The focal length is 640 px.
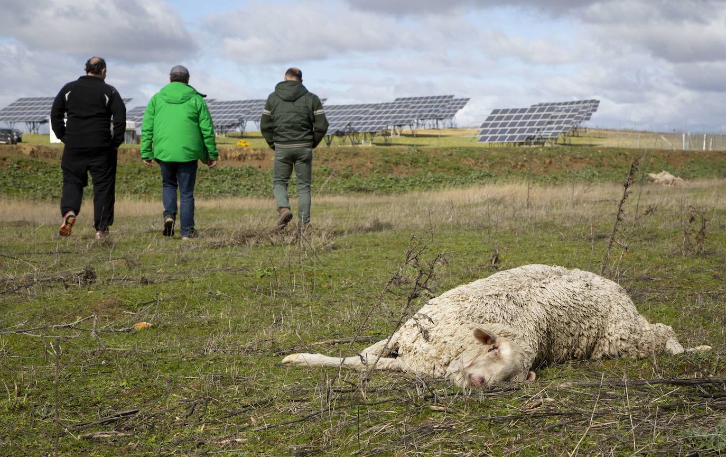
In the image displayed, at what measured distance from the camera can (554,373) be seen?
3537 mm

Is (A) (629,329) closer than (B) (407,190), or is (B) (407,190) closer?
(A) (629,329)

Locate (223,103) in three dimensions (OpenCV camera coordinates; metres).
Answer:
(-12.71, -11.36, 57.84)

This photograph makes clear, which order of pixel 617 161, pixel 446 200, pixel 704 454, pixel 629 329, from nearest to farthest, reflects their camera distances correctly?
pixel 704 454, pixel 629 329, pixel 446 200, pixel 617 161

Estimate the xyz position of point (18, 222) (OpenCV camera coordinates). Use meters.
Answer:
(-6.06, -0.11, 11.19)

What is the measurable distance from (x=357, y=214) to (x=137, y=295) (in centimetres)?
748

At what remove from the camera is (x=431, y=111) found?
52812mm

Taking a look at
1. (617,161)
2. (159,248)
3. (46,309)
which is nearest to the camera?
(46,309)

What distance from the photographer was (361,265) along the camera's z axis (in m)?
7.01

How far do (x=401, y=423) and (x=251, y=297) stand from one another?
122 inches

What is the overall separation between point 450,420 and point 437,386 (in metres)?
0.42

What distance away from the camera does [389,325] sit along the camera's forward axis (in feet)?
15.0

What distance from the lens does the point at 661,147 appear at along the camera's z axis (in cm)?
5047

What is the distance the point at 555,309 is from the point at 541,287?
0.53ft

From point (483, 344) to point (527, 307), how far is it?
53 centimetres

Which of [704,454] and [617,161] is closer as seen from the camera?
[704,454]

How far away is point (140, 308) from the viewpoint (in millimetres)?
5125

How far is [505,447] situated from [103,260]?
5.93m

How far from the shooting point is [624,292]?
13.8 ft

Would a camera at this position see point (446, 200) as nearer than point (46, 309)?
No

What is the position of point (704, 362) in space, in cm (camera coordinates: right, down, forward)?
(190, 75, 355)

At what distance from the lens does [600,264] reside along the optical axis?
6.80m

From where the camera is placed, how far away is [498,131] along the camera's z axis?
44625 millimetres
